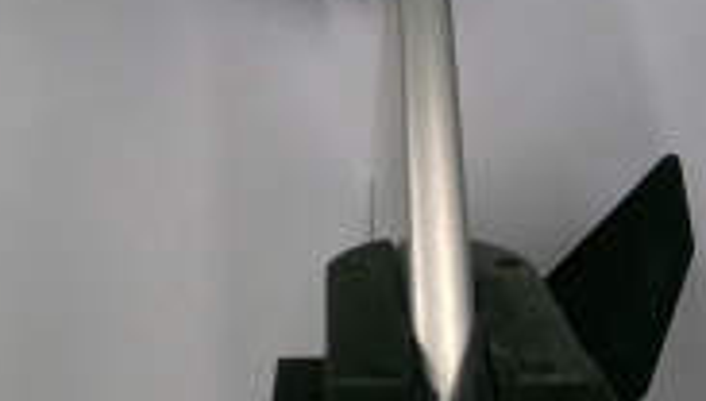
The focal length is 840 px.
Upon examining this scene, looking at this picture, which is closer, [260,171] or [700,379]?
[700,379]

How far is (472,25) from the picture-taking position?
0.287 m

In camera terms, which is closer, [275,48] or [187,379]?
[187,379]

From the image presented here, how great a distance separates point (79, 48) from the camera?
0.314 metres

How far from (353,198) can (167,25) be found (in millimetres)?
101

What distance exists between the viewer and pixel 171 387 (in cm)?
25.7

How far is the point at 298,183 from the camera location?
0.276 m

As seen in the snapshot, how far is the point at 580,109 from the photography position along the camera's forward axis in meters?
0.268

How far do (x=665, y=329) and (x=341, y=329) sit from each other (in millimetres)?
176

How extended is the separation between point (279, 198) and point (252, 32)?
0.066 m

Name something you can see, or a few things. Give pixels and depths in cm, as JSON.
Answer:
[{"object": "dark prop leg", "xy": [626, 260], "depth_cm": 23.7}]

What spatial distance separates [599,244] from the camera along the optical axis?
241mm

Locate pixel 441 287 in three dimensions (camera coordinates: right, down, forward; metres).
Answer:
(0.009, 0.009, 0.087)

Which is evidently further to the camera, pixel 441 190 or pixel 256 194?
pixel 256 194

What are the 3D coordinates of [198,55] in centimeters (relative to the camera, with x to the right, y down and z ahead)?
(-5.5, -5.1, 30.3)

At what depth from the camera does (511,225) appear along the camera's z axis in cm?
25.6

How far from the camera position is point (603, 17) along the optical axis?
11.00 inches

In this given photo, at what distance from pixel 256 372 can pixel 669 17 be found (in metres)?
0.174
